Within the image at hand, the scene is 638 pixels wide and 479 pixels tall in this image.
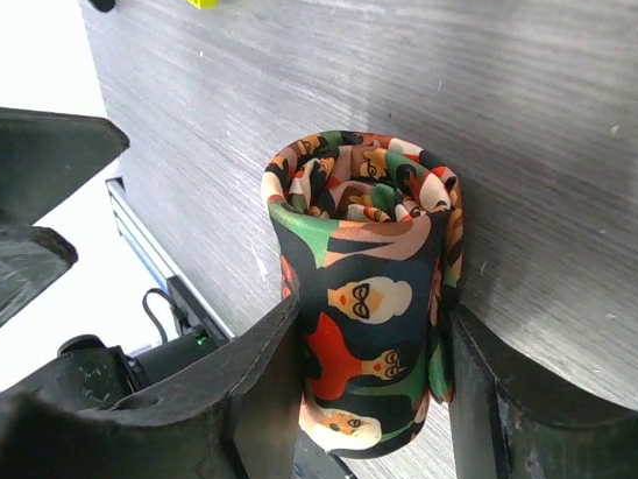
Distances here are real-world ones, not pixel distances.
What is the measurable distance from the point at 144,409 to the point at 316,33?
0.532 ft

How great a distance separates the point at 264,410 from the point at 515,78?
0.333 feet

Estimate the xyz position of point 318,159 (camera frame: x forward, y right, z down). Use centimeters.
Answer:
(15.6, 0.0, -2.4)

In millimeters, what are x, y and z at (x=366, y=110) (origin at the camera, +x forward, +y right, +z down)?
(185, 18, -47)

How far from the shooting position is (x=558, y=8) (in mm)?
112

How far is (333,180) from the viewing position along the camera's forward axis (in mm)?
156

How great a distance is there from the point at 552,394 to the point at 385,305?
0.05 meters

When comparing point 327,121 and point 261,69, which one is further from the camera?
point 261,69

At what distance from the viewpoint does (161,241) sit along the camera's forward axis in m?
0.53

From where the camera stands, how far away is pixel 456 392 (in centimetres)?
11.9

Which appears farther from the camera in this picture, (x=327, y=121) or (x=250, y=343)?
(x=327, y=121)

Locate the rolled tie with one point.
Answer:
[360, 265]

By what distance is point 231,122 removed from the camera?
291 mm

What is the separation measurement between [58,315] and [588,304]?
0.71 meters

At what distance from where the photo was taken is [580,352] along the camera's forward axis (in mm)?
136

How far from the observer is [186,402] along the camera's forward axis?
76mm

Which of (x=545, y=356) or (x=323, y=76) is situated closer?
(x=545, y=356)

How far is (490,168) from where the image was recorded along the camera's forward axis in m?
0.14
